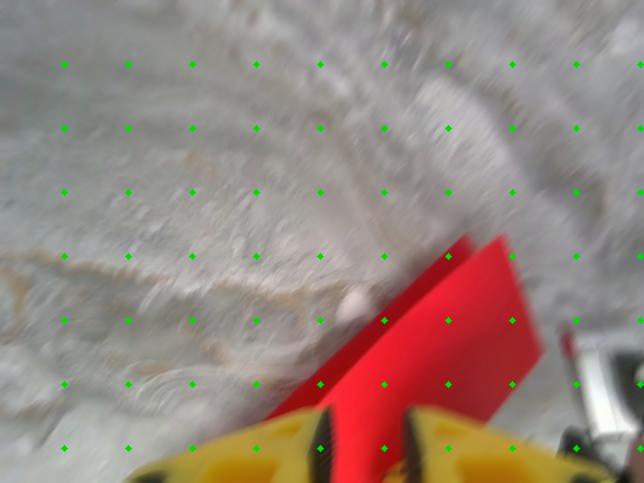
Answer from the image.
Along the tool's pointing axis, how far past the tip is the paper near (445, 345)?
4.5 in
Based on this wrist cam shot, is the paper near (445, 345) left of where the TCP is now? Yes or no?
no
